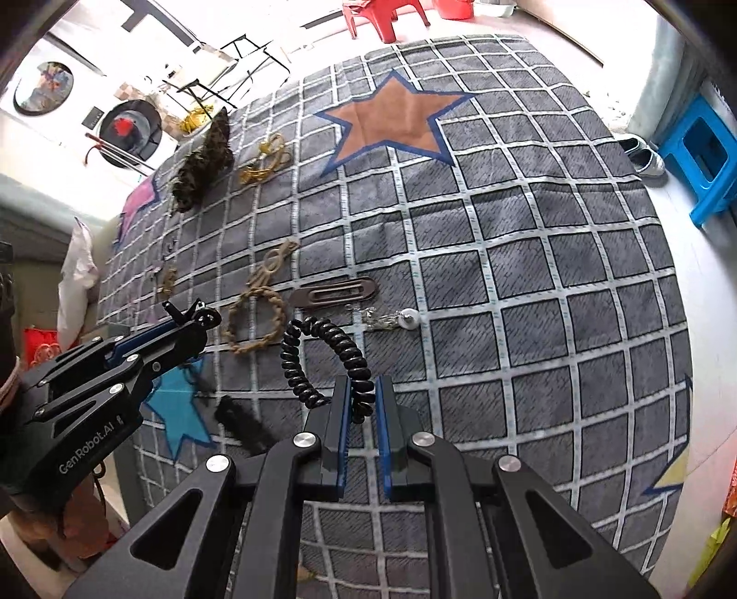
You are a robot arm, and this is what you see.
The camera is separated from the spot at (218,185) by 10.7 inches.
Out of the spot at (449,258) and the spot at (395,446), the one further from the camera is the spot at (449,258).
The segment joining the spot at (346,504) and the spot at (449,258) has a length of 6.8 inches.
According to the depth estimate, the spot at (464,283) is 6.4 inches from the camera.
